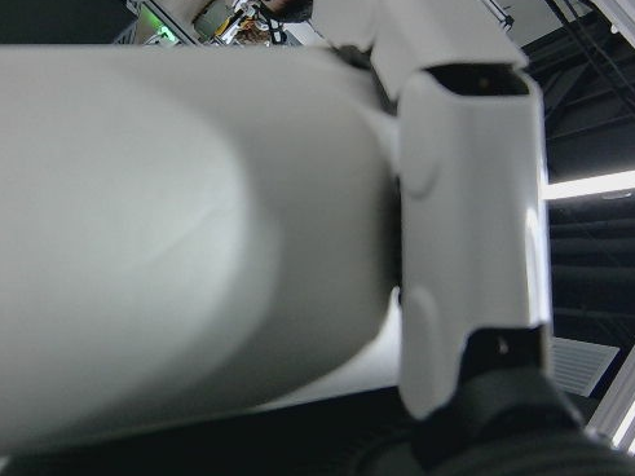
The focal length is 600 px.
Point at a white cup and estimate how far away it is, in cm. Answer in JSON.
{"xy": [118, 241], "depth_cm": 8.5}
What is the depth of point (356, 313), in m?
0.10
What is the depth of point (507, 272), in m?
0.08
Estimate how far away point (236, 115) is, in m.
0.10
